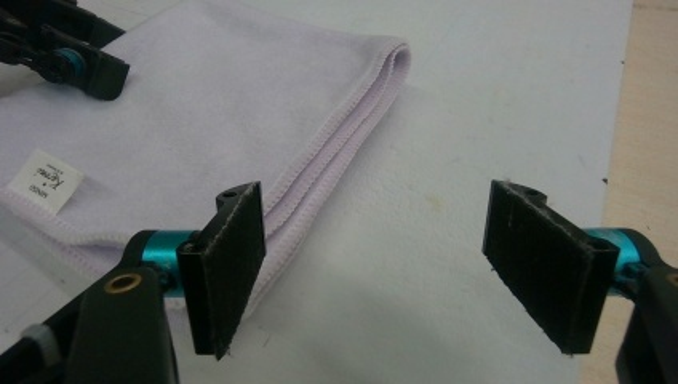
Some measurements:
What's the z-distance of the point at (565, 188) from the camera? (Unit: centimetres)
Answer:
17.4cm
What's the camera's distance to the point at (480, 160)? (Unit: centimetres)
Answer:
18.8cm
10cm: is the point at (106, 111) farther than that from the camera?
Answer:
Yes
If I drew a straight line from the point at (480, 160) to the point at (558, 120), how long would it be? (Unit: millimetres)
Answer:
63mm
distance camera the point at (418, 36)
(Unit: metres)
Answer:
0.278m
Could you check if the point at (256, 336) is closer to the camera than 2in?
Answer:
No
